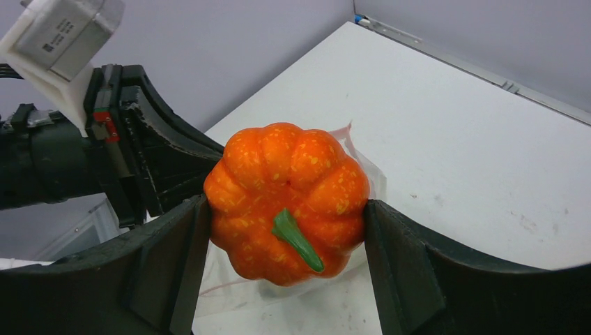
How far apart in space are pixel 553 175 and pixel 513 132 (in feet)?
0.305

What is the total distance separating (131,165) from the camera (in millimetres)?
193

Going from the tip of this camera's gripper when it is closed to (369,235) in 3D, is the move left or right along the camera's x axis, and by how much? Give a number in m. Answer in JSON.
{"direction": "right", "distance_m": 0.037}

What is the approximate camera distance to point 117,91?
0.178m

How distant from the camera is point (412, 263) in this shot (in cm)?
8.9

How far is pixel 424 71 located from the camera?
2.098 ft

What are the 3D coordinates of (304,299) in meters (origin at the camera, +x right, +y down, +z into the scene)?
(0.018, 0.205, 0.466)

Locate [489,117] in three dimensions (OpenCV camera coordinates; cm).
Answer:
(35.5, -8.9, 54.1)

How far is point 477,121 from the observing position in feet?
1.784

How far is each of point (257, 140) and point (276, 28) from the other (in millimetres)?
652

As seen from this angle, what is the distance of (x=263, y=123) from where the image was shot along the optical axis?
0.687 meters

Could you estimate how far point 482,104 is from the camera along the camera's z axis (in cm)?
55.9

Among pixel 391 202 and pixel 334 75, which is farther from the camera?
pixel 334 75

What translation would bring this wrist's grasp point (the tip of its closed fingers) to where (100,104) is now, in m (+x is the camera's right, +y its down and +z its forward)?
(-0.102, -0.052, 0.014)

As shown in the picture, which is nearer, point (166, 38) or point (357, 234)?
point (357, 234)

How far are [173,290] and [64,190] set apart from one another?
15.6cm

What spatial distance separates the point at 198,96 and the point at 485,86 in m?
0.595

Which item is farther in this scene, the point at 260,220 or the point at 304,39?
the point at 304,39

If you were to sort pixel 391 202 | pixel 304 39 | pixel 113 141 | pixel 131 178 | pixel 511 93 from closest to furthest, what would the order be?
pixel 113 141, pixel 131 178, pixel 391 202, pixel 511 93, pixel 304 39

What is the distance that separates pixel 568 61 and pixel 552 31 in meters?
0.057

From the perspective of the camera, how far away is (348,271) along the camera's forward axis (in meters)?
0.470

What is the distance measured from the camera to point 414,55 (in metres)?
0.671

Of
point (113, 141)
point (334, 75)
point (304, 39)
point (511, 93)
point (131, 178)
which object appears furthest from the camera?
point (304, 39)

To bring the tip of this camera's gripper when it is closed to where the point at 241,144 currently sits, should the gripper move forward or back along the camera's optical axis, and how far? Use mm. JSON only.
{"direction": "back", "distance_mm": 18}

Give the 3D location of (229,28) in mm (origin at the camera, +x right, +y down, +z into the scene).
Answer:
(-135, -292, 638)

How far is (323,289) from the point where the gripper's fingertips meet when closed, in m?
0.364

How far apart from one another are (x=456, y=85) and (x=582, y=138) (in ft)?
0.711
